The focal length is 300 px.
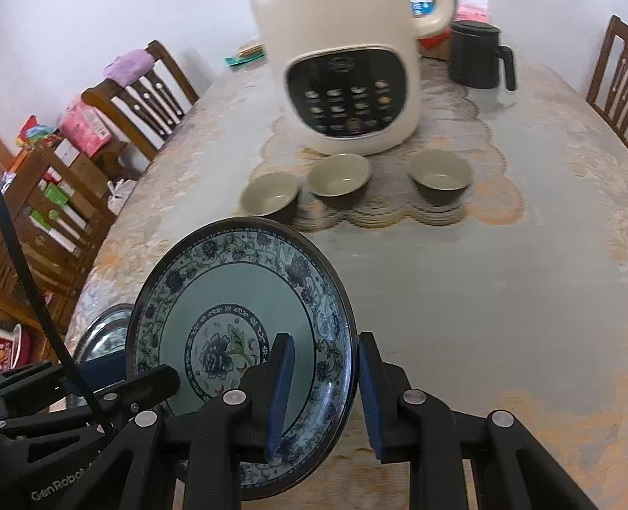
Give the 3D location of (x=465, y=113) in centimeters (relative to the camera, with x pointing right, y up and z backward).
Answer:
(20.2, 19.4, -32.9)

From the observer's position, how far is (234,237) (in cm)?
16.2

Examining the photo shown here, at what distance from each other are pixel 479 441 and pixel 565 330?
18.1cm

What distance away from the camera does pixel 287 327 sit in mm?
138

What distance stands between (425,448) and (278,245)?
0.116m

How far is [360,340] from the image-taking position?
0.374 ft

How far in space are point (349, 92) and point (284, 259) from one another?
18.0 cm

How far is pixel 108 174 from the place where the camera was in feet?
4.731

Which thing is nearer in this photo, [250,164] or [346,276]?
[346,276]

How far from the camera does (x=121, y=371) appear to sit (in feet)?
0.495

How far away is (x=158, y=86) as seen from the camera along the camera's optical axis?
2.763ft

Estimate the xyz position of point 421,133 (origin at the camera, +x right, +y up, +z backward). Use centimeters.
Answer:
(12.9, 14.8, -32.1)

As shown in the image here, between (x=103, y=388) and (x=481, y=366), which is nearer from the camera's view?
(x=103, y=388)

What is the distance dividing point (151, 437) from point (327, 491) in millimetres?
152

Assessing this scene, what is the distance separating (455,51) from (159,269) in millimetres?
489

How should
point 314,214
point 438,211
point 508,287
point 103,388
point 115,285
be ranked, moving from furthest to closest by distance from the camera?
point 115,285, point 314,214, point 438,211, point 508,287, point 103,388

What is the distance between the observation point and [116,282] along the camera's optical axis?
1.043 feet

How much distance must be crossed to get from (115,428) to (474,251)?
0.866ft

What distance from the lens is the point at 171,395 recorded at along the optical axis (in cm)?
13.9

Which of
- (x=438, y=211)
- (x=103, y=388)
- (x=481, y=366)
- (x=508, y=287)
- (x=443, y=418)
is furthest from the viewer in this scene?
(x=438, y=211)

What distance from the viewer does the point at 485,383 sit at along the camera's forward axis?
0.535 feet

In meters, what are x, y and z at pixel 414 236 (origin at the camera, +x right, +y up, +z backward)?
(0.087, 0.016, -0.244)

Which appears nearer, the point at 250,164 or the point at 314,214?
the point at 314,214
